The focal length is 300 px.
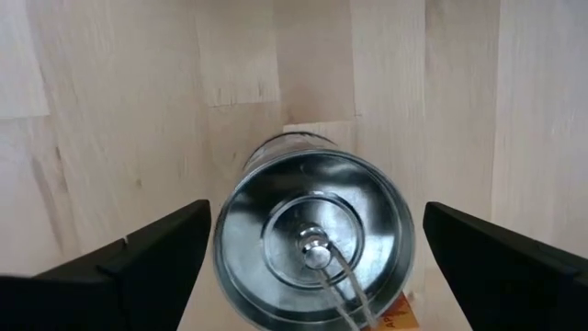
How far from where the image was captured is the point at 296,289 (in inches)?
4.50

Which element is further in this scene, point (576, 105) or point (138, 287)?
point (576, 105)

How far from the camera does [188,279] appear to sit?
0.290ft

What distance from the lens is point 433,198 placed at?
20.4 cm

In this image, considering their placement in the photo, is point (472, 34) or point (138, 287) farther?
point (472, 34)

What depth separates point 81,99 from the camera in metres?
0.178

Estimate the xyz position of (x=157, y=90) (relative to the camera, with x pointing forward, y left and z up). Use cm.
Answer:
(18.0, 8.2, 4.6)

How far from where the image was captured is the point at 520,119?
0.648ft

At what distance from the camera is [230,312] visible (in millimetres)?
210

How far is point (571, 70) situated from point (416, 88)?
0.105 meters

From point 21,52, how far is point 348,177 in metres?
0.202

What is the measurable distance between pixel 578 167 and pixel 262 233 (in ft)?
0.765

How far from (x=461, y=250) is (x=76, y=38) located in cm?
21.9

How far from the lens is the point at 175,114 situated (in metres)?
0.183

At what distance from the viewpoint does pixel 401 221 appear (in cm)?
10.9

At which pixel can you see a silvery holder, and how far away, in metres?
(312,241), 0.106 metres

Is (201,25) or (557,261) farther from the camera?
(201,25)

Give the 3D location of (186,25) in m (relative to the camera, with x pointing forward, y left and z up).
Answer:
(0.174, 0.063, 0.083)
